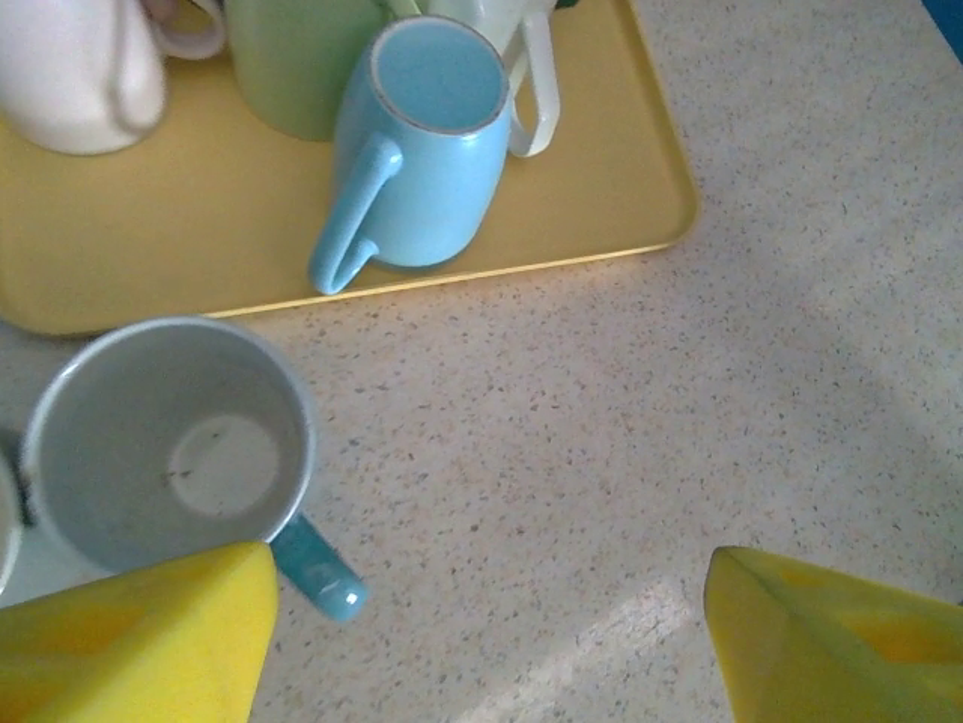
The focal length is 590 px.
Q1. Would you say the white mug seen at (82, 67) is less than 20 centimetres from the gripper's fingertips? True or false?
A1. false

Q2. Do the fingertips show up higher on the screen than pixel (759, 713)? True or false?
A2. true

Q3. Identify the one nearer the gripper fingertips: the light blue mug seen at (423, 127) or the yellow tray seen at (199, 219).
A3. the light blue mug

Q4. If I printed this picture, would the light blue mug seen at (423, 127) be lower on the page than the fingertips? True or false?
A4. false

